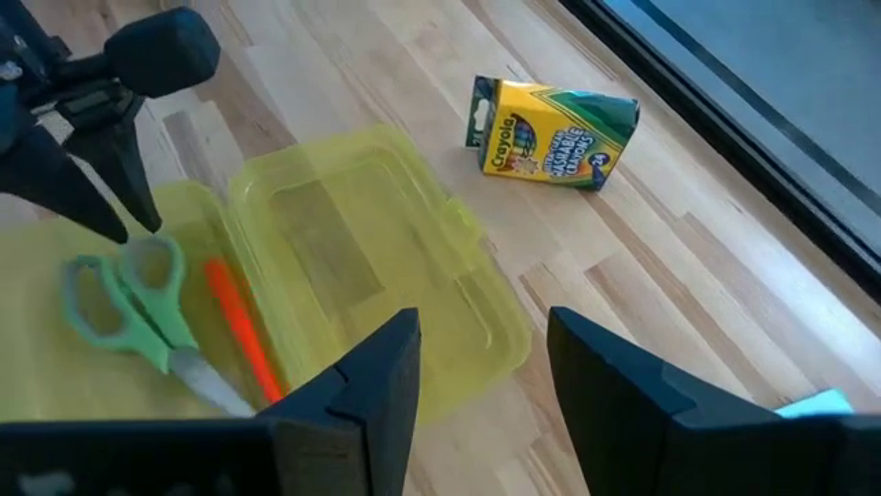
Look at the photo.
The left/right gap between the gripper fingers and the orange pencil measures 16.8 centimetres to the left.
Counting only the direction the gripper points, the orange pencil is ahead of the jaw tips by 18.4 centimetres.
